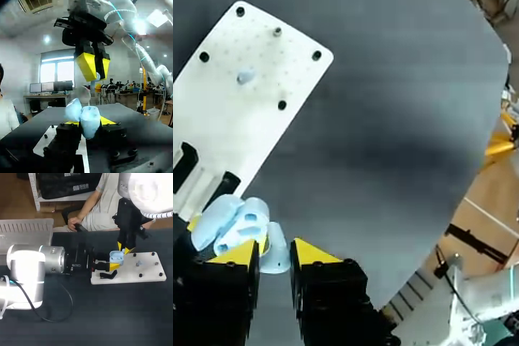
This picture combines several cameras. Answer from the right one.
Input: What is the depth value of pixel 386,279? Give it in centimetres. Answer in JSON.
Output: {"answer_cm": 36.6}
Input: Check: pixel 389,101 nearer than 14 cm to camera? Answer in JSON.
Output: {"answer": false}
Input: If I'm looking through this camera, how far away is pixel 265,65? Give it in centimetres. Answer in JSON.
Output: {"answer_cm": 24.7}
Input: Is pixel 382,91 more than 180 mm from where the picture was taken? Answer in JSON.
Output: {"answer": true}
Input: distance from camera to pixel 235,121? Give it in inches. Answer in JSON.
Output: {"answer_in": 9.7}
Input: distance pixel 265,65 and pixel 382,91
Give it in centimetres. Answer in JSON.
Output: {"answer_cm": 16.4}
